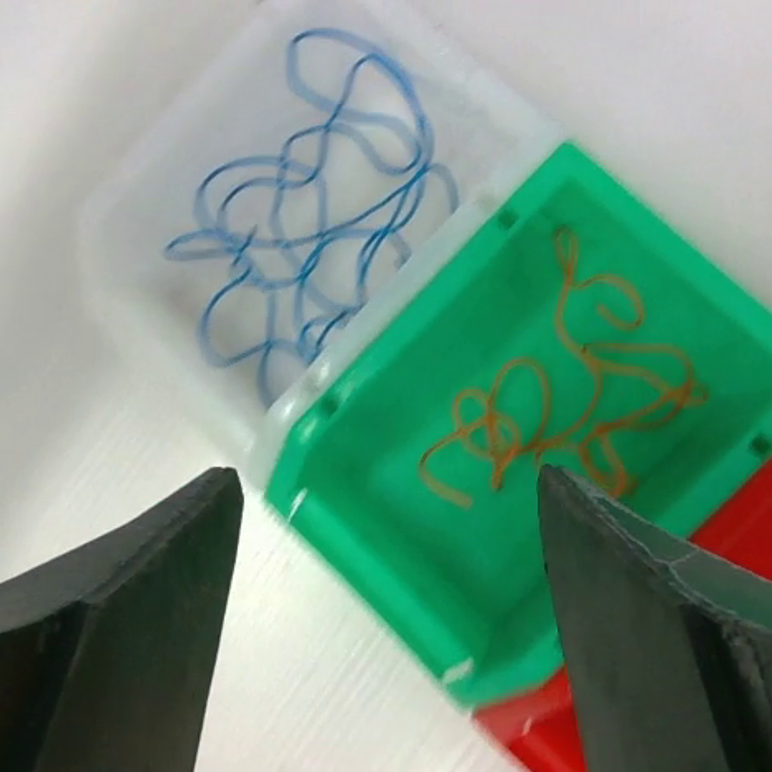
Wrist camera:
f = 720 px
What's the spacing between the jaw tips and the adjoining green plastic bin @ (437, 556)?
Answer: 17.5 centimetres, roughly.
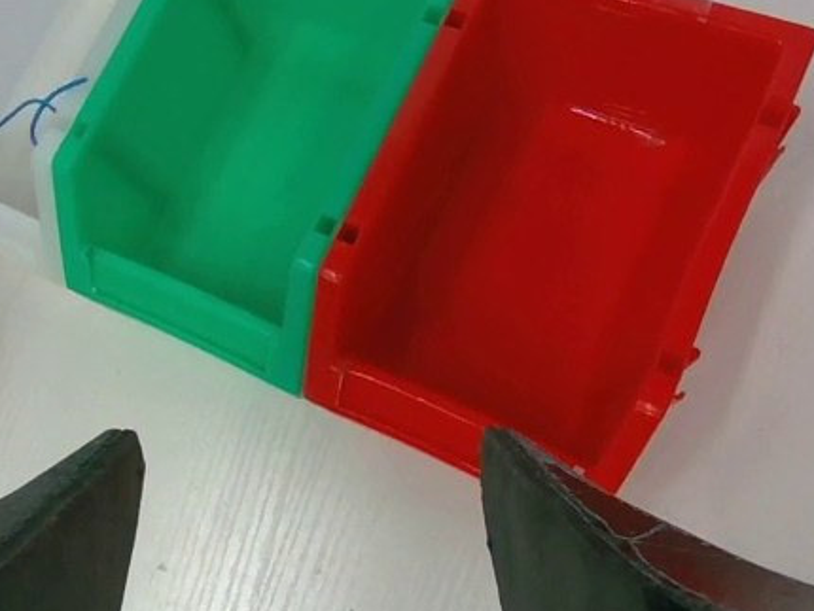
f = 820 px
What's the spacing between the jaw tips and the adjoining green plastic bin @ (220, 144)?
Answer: 27.4 centimetres, roughly.
